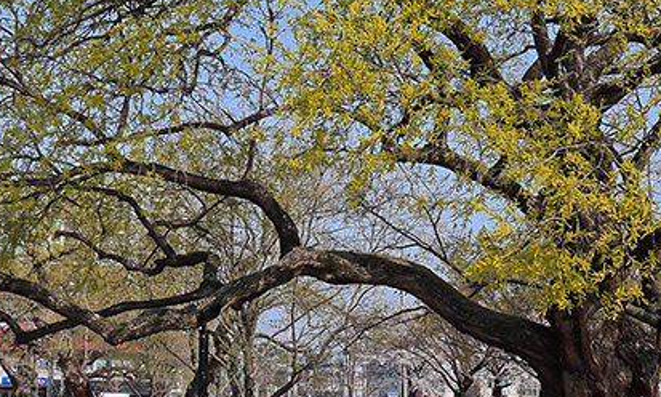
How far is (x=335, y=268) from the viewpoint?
15379mm

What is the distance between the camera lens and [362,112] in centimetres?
1190

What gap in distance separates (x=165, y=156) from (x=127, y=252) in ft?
16.3

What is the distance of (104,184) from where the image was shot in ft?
56.0

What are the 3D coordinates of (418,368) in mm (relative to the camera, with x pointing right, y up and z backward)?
(5217, -10310, -70489)

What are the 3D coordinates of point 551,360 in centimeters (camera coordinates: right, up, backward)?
(295, -219, -1596)

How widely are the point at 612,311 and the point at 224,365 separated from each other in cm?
1703

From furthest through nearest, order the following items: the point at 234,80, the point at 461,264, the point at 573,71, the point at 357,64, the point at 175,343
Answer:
the point at 175,343, the point at 461,264, the point at 234,80, the point at 573,71, the point at 357,64

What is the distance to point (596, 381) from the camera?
50.7 feet

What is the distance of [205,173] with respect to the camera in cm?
1915

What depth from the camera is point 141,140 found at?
14662mm

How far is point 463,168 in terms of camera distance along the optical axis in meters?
13.7

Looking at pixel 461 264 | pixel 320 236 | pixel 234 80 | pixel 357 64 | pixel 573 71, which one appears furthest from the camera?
pixel 320 236

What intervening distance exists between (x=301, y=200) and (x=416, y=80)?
50.1ft

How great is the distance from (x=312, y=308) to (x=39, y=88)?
17.0 metres

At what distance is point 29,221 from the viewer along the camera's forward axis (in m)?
17.1

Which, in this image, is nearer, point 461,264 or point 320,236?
point 461,264

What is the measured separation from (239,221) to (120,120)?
10.9 m

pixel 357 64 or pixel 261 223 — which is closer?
pixel 357 64

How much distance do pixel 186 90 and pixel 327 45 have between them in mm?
4205

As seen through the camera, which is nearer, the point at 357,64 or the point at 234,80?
the point at 357,64

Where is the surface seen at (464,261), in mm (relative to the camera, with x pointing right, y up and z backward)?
(2636, -1259, -23321)

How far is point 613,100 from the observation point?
14.9m
